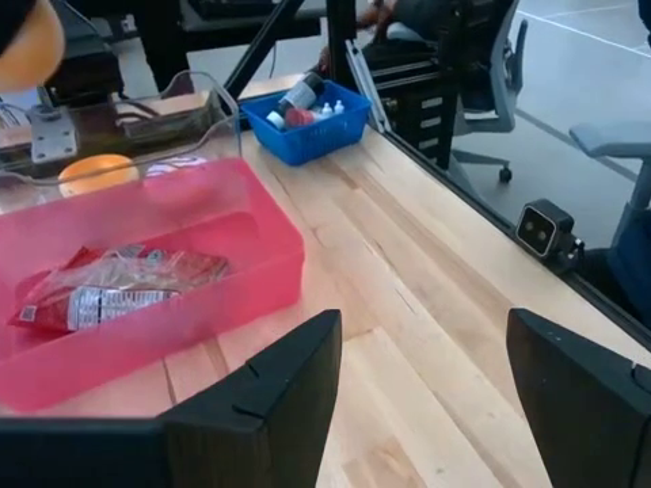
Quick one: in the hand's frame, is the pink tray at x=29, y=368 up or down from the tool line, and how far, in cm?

It's 12.0cm down in the gripper's frame.

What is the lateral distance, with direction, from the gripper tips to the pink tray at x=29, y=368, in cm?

About 25.2cm to the left, I think.

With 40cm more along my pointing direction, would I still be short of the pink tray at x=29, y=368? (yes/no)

no

